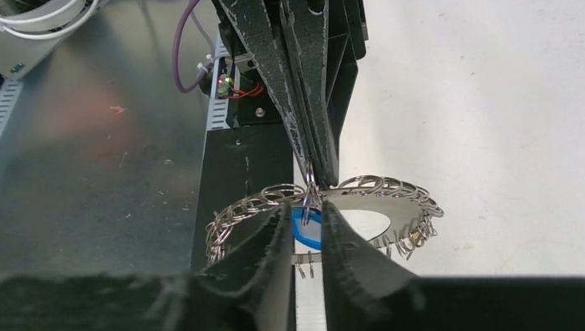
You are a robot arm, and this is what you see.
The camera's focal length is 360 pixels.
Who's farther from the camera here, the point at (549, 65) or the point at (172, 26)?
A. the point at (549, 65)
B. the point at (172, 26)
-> B. the point at (172, 26)
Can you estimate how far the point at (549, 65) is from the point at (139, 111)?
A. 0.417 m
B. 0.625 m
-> B. 0.625 m
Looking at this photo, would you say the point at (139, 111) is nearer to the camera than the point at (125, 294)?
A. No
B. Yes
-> A. No
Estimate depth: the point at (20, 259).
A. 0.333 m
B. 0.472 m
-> B. 0.472 m
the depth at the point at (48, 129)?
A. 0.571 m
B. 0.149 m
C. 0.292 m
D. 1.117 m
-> A. 0.571 m
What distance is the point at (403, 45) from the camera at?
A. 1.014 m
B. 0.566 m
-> B. 0.566 m
